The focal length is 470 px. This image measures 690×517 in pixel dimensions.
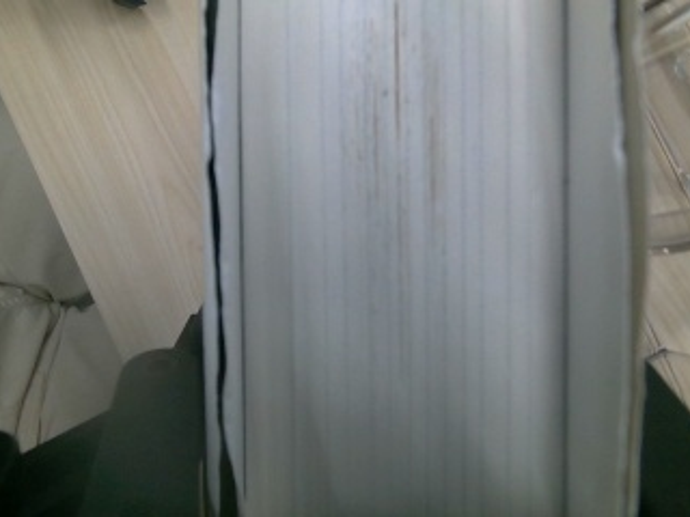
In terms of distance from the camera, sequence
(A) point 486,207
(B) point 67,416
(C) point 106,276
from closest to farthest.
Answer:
(A) point 486,207
(C) point 106,276
(B) point 67,416

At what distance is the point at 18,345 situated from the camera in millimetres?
346

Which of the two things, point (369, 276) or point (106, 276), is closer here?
point (369, 276)

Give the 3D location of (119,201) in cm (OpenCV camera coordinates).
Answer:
(-14.0, -3.5, 28.1)

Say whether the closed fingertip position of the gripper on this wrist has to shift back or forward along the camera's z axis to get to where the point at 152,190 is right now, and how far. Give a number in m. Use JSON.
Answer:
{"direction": "forward", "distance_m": 0.169}

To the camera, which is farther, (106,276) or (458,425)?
(106,276)

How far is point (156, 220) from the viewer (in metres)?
0.28

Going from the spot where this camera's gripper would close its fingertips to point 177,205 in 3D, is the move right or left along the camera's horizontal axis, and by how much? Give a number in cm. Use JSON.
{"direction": "left", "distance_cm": 10.4}

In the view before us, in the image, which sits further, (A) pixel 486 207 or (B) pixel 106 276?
(B) pixel 106 276

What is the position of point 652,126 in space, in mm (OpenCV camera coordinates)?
(180, -78, 286)

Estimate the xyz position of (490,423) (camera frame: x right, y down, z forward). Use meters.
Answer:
(0.019, 0.021, 0.062)

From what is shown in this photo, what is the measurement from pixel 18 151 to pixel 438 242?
0.38 metres

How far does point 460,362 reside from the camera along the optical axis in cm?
6.2

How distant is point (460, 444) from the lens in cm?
6.3

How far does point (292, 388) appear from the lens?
6.3 cm

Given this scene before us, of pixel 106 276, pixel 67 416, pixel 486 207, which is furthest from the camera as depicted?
pixel 67 416

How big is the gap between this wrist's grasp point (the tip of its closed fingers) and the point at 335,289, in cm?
5.0

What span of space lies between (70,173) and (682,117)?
370 mm

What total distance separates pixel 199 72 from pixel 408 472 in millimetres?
281

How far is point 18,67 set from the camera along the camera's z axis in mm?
281

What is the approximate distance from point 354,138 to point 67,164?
283 millimetres

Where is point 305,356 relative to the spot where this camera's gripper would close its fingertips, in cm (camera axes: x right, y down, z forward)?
(-0.7, 0.7, -5.0)

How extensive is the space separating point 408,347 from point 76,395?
1.223 ft

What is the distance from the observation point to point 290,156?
62mm

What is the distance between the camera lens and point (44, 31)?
28.2cm

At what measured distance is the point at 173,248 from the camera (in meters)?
0.28
